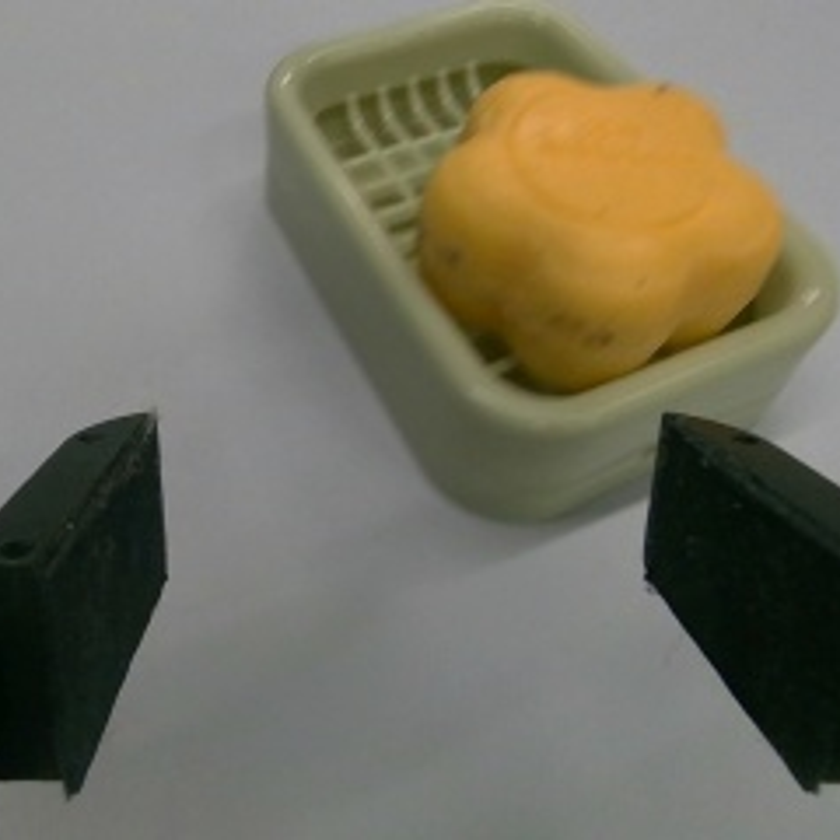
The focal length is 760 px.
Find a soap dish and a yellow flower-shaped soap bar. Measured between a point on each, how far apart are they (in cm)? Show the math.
Soap dish: pixel (523, 449), depth ~ 13.5 cm
Yellow flower-shaped soap bar: pixel (600, 232), depth ~ 12.7 cm
Gap in the image plane ~ 3.8 cm
Depth gap = 13.5 - 12.7 = 0.8 cm
Distance = sqrt(gap in the image plane**2 + depth gap**2) = sqrt(3.8**2 + 0.8**2) = 3.9 cm
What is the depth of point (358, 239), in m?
0.153
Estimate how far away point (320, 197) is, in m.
0.164
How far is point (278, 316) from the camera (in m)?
0.181
